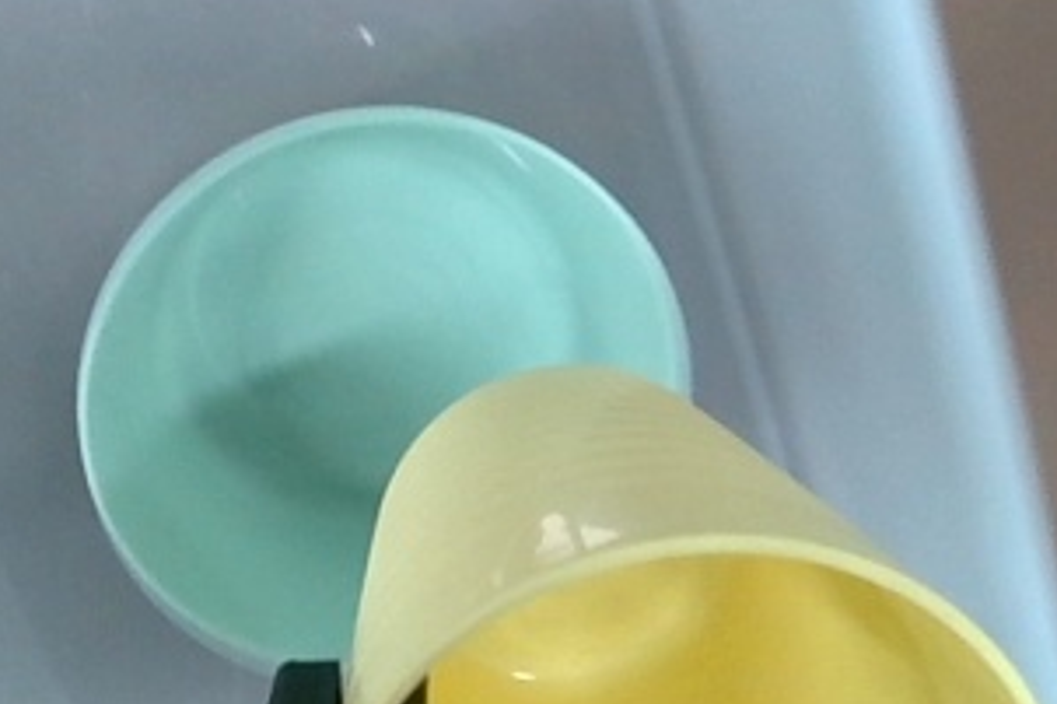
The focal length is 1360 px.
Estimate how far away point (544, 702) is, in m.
0.21
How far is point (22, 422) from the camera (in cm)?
30.5
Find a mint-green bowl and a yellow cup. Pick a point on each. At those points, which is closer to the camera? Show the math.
Mint-green bowl: at (320, 355), depth ≈ 31.1 cm
Yellow cup: at (705, 674), depth ≈ 20.7 cm
Comparison: 20.7 < 31.1
Answer: yellow cup
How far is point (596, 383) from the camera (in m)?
0.20
